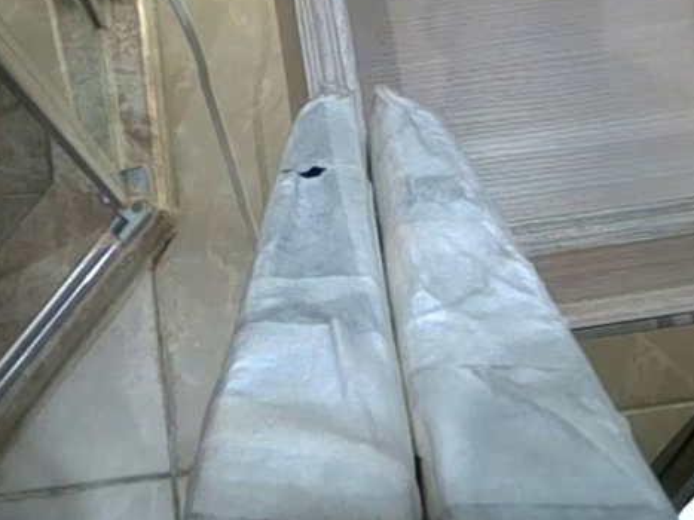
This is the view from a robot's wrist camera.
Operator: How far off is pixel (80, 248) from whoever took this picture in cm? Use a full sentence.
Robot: The camera is separated from pixel (80, 248) by 61.4 cm.
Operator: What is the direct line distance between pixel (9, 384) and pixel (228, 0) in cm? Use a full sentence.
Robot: As the crow flies, pixel (9, 384) to pixel (228, 0) is 31.8 cm.
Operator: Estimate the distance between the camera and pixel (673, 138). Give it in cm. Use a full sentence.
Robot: The distance from the camera to pixel (673, 138) comes out to 43.1 cm.
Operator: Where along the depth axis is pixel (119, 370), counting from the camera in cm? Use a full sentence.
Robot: The camera sees pixel (119, 370) at a depth of 63.9 cm.
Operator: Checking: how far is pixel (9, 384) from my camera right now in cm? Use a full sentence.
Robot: Seen from the camera, pixel (9, 384) lies at a depth of 59.5 cm.
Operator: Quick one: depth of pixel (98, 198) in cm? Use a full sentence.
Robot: The distance from the camera to pixel (98, 198) is 62.4 cm.
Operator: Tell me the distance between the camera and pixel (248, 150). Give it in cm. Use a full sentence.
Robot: Along the camera's viewing axis, pixel (248, 150) is 68.7 cm out.
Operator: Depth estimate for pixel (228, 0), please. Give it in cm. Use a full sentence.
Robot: Pixel (228, 0) has a depth from the camera of 70.7 cm.
